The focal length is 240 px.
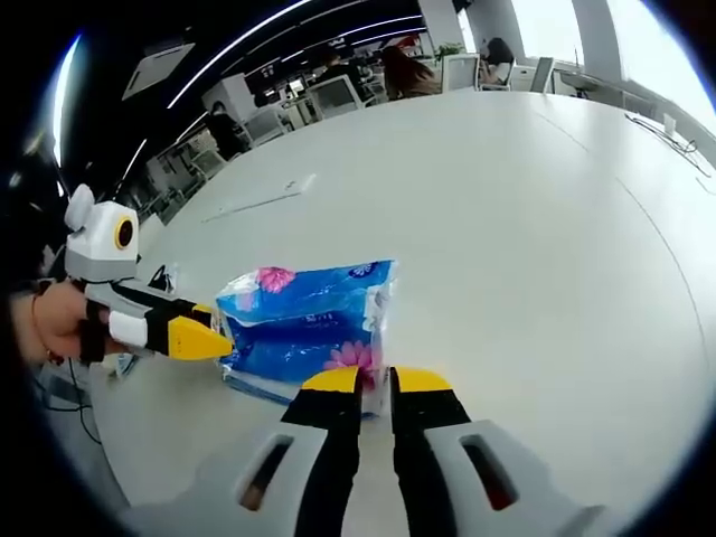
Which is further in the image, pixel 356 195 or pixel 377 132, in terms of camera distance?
pixel 377 132

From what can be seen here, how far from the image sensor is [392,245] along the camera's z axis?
19.9cm

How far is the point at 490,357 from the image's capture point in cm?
11.4

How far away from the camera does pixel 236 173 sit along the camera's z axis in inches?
25.83

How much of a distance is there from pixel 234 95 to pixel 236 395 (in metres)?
6.380

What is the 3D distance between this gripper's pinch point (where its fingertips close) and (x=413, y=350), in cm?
1.5

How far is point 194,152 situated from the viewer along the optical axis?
3713mm

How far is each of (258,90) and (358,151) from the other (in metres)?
3.661

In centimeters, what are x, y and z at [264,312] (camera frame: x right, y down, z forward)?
(-7.2, 3.5, 14.6)

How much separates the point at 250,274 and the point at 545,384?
0.727 ft

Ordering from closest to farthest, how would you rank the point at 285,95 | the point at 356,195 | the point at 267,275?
the point at 267,275 < the point at 356,195 < the point at 285,95

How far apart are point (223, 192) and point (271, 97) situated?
128.23 inches

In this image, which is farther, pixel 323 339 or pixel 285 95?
pixel 285 95

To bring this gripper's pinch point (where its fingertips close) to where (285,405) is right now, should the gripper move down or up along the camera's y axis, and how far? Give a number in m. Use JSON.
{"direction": "down", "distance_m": 0.039}

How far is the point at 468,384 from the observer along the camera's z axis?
108 millimetres

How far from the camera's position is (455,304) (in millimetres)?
144

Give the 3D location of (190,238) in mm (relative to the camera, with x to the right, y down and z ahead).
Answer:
(-395, -51, 407)

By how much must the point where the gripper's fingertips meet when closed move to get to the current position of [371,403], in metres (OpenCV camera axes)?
(-0.010, 0.022, -0.016)

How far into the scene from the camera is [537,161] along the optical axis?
0.225 m

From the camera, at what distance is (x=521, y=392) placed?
9.3 cm

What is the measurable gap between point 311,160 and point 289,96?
351.1cm

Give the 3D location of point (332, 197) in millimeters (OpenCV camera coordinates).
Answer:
(-48, -82, 292)

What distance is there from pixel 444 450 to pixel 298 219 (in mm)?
278

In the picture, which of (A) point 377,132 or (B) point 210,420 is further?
(A) point 377,132

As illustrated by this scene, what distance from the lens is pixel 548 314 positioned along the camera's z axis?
0.377 feet

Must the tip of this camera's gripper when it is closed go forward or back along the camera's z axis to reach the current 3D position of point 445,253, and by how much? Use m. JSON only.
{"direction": "forward", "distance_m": 0.048}

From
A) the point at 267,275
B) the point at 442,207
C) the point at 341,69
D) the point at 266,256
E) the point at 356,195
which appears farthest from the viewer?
the point at 341,69
